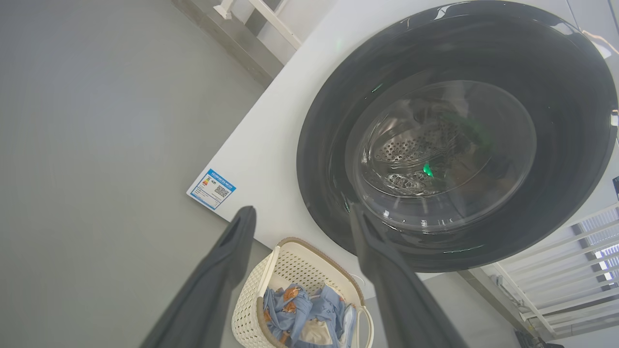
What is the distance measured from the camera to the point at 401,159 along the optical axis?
45.8cm

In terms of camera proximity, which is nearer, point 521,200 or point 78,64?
point 521,200

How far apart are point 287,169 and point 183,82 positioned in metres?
0.56

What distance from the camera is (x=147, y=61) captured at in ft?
2.33

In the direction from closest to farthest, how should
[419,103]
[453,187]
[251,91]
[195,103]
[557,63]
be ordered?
[557,63]
[419,103]
[453,187]
[195,103]
[251,91]

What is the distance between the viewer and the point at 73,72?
0.53 metres

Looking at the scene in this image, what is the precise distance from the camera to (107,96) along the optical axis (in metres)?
0.56

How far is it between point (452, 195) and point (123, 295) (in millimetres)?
621

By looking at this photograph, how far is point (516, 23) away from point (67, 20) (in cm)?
95.3

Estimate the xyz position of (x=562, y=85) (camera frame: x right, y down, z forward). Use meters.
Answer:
(0.314, -0.099, 0.277)

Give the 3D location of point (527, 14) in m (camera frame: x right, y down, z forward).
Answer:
(0.243, -0.168, 0.249)

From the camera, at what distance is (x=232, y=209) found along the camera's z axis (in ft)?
1.75

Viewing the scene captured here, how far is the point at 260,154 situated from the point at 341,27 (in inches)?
9.53

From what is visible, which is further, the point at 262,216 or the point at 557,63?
the point at 262,216

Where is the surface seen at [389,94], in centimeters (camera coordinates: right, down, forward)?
(11.7, -10.2, 34.1)

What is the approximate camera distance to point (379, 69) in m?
0.31

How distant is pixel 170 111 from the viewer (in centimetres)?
66.6

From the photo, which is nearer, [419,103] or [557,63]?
[557,63]

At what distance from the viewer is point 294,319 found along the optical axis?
46.6 centimetres

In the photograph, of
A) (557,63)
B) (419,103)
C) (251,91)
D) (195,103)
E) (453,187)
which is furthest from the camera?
(251,91)

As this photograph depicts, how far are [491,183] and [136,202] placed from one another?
684mm

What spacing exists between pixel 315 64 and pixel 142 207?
0.44 meters

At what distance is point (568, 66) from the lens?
0.26 metres
